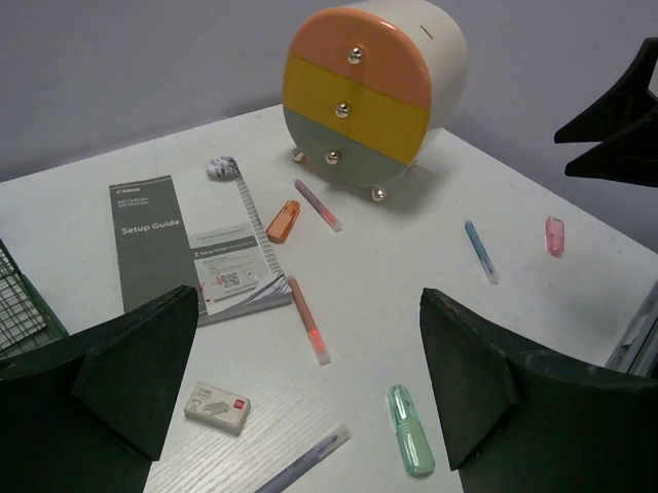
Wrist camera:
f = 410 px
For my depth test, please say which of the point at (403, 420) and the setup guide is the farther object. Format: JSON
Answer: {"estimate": "setup guide"}
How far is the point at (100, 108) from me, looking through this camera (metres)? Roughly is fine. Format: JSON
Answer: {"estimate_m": 0.60}
